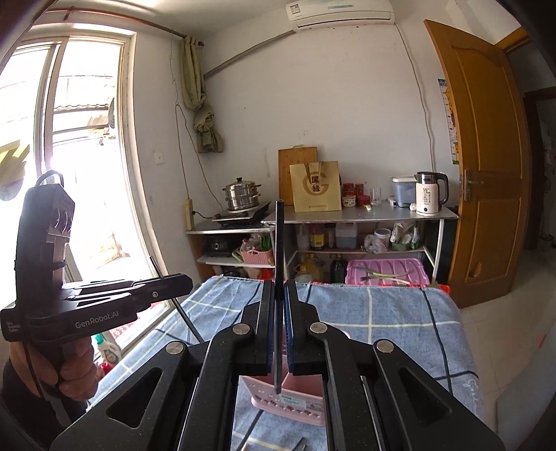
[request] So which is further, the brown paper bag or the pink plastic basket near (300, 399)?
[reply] the brown paper bag
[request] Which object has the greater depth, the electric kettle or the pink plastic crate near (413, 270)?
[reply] the pink plastic crate
